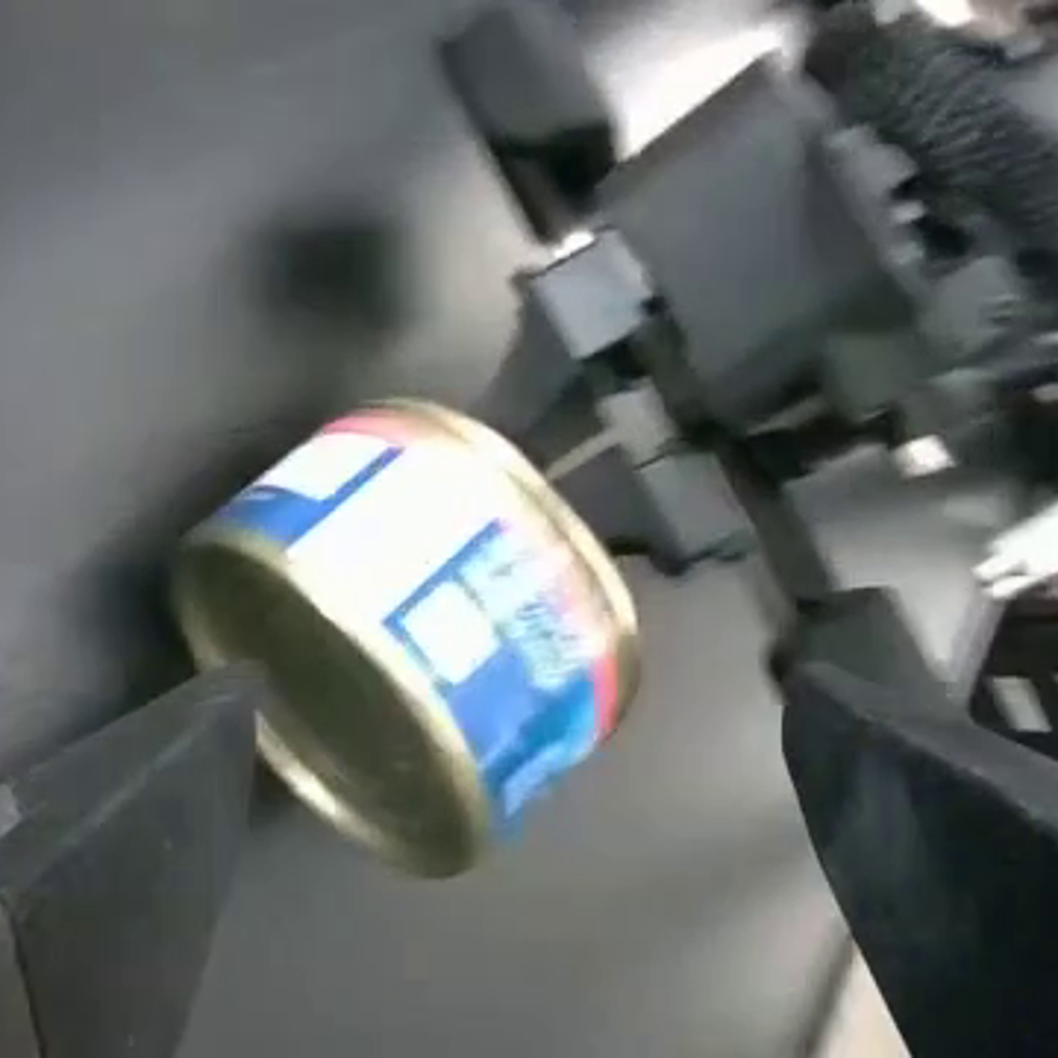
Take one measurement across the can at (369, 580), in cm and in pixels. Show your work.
Physical span ≈ 7.2 cm
Opposite edges: (270, 470), (551, 783)
Span in the image = sqrt((551 - 270)^2 + (783 - 470)^2) = 421 px
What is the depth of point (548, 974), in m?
0.249
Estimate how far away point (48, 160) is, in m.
0.203
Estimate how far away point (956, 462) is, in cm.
45.1
